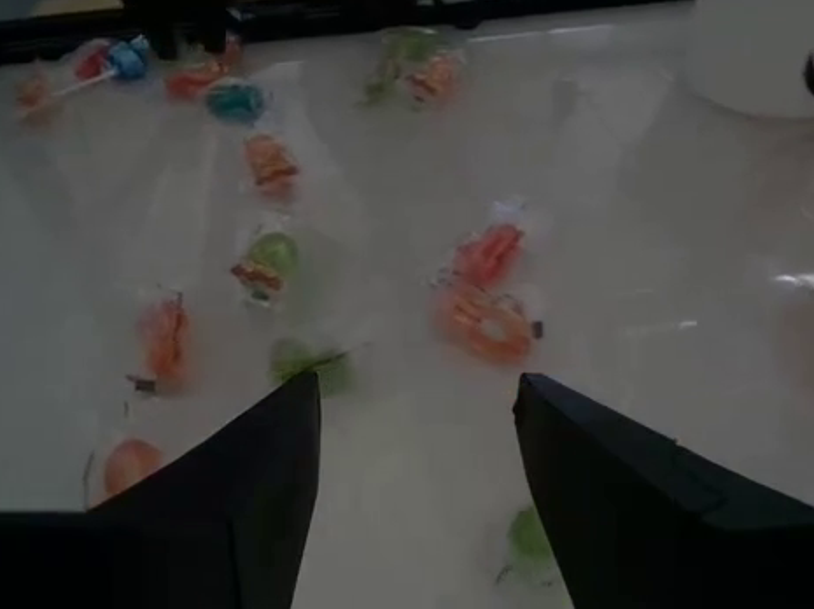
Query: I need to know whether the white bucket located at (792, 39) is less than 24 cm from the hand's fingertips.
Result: No
